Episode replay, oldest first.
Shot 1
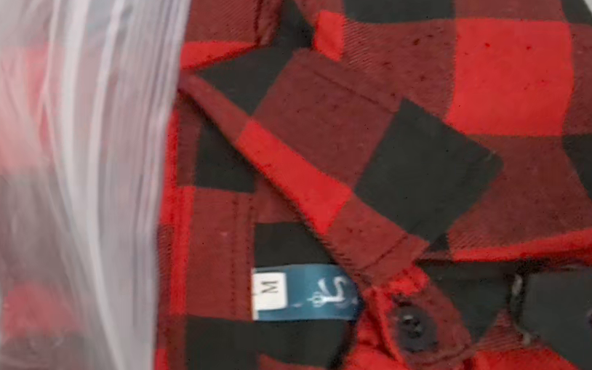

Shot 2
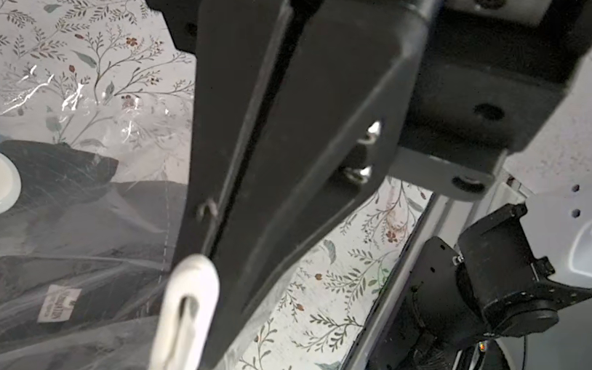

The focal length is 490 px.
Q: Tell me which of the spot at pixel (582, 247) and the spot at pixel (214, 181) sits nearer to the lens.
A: the spot at pixel (214, 181)
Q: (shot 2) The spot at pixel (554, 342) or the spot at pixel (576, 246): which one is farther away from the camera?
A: the spot at pixel (554, 342)
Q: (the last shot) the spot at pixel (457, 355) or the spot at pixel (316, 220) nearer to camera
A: the spot at pixel (316, 220)
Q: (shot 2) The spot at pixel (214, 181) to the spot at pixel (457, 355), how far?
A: roughly 46.9 cm
